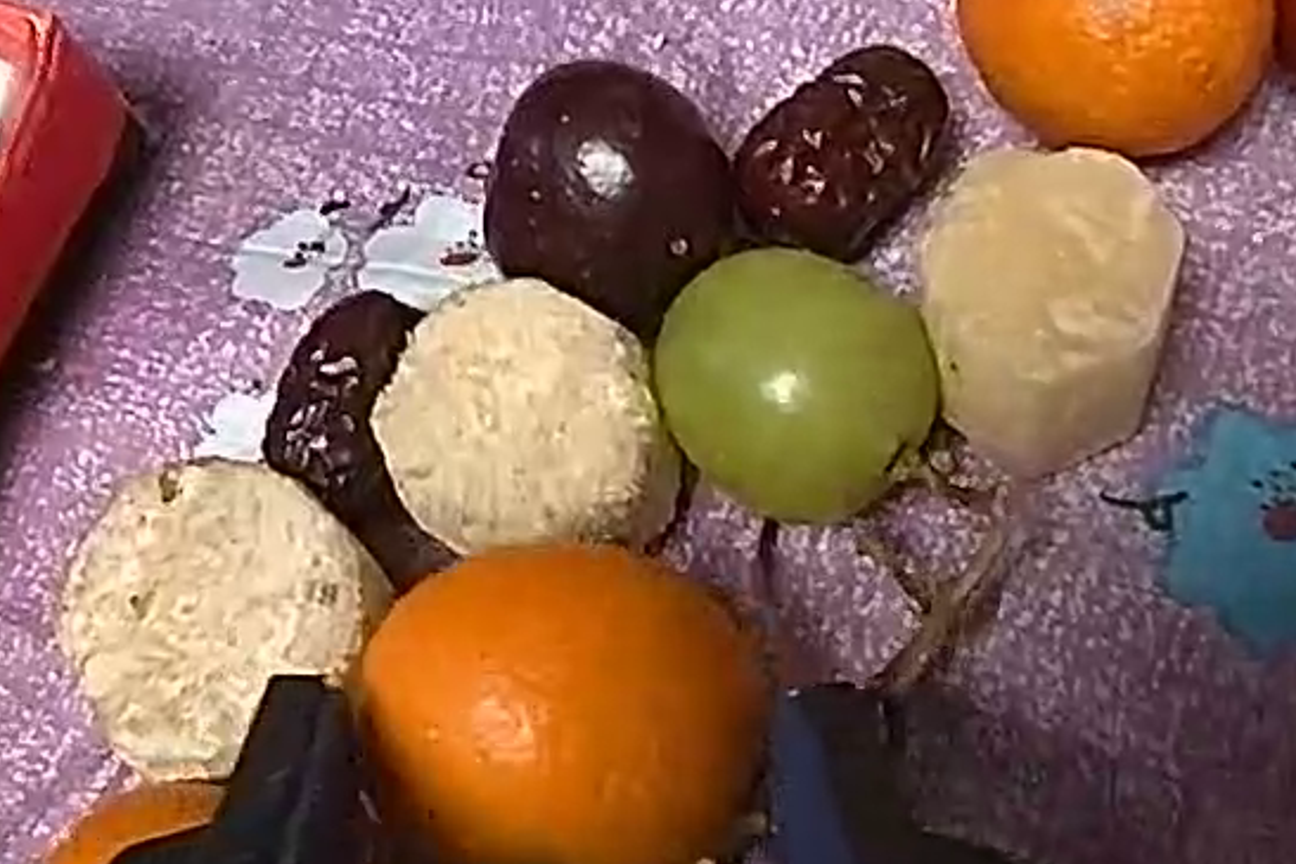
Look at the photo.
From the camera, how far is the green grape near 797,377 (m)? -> 0.135
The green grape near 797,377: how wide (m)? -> 0.027
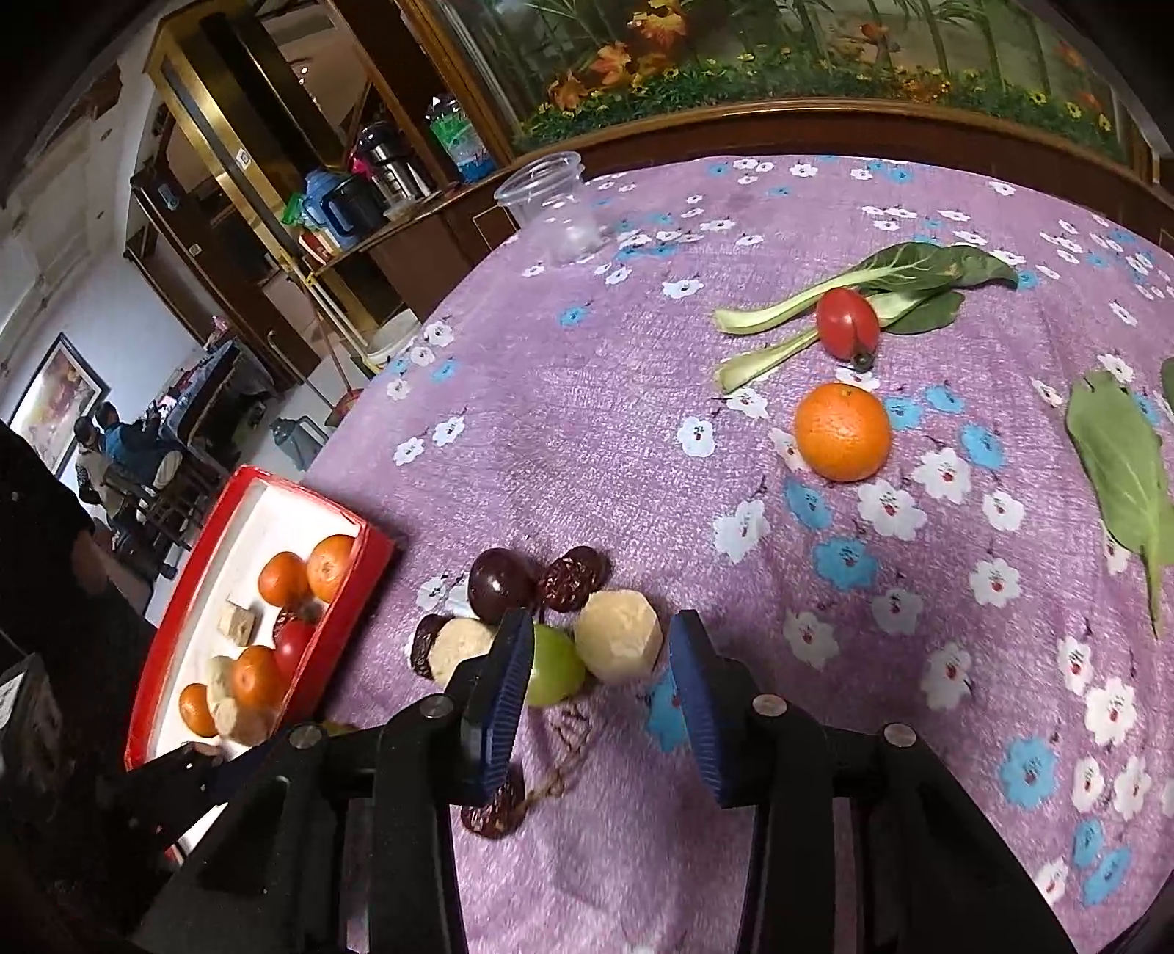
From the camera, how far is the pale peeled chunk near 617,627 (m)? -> 0.134
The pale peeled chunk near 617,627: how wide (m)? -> 0.027
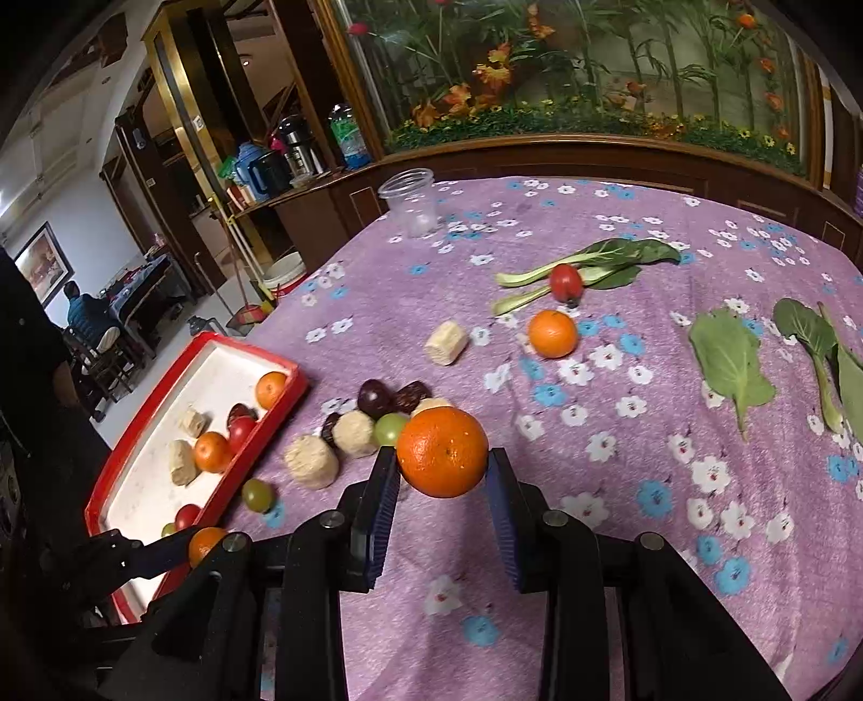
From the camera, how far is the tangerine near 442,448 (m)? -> 0.109
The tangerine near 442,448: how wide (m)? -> 0.032
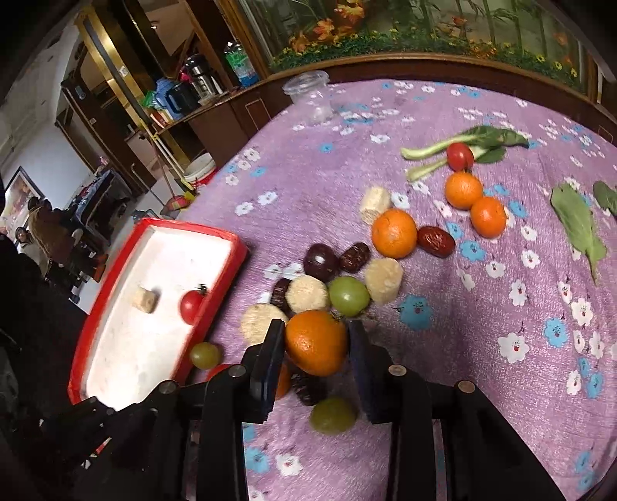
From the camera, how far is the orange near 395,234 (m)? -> 0.158
